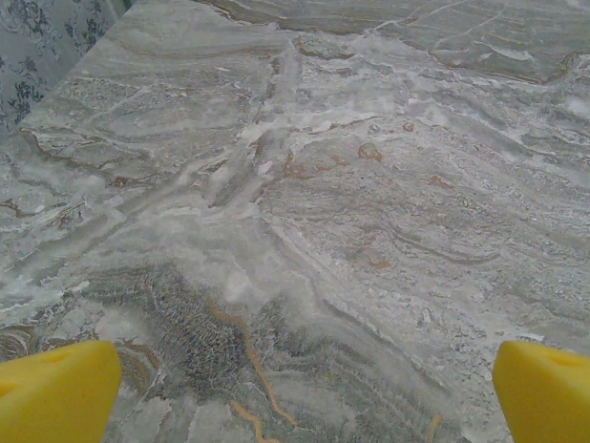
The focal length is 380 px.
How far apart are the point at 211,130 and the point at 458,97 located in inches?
6.44

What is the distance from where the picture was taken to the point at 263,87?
0.265 m

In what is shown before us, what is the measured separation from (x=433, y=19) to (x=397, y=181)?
19.7 centimetres

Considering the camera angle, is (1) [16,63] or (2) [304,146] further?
(1) [16,63]

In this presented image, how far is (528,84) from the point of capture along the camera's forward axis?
0.251 m

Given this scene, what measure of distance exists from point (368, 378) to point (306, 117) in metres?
0.162

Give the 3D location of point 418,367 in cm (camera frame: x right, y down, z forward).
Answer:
(4.8, 5.6, 14.4)

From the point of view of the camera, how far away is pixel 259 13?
338 mm

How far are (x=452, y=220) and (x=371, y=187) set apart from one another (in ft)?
0.144

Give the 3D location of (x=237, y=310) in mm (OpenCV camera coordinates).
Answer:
(-25, 39, 163)

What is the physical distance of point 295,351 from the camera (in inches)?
5.92

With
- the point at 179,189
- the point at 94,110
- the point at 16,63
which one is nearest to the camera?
the point at 179,189

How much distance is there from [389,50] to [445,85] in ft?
0.194

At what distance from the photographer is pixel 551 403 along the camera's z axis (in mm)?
72

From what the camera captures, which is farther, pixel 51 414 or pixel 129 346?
pixel 129 346

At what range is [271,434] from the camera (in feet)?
0.435

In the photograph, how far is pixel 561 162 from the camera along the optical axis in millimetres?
205

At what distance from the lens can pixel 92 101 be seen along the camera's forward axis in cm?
26.7

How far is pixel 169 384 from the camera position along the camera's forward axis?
14.5cm

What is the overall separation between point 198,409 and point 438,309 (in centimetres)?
10.4

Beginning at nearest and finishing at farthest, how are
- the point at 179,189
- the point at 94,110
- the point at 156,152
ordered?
the point at 179,189 → the point at 156,152 → the point at 94,110

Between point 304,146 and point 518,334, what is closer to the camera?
point 518,334

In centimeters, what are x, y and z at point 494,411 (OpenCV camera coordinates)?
(7.2, 6.9, 13.3)
